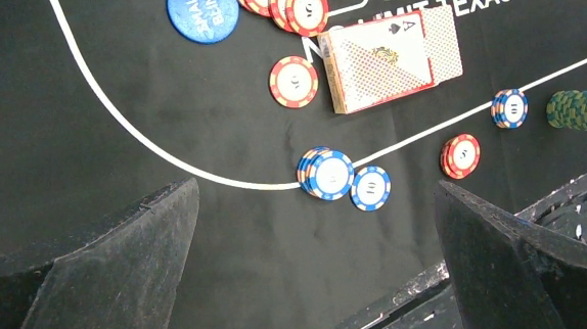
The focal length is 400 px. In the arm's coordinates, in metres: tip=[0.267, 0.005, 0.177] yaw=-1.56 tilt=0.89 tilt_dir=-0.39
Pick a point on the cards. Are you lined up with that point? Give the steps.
Cards: at (389, 57)
Where the gripper would land, going straight down: (221, 149)
Error right in the image ~ 0.131 m
Error up in the image ~ 0.073 m
Image right, in the arm's axes = (cos(yaw), sin(yaw)) = (cos(-1.56), sin(-1.56)) = (0.011, -1.000)
Image up, in the arm's axes = (-sin(yaw), cos(yaw)) = (1.000, 0.011)
Move = error right * image right + error up * image up = 0.131 * (0.011, -1.000) + 0.073 * (1.000, 0.011) = (0.074, -0.130) m
Target = tip + move = (0.267, 0.005) + (0.074, -0.130) = (0.341, -0.125) m
Length of the move = sqrt(0.074**2 + (-0.130)**2) = 0.150 m
Lined up (within 0.02 m)? 0.150 >= 0.02, so no
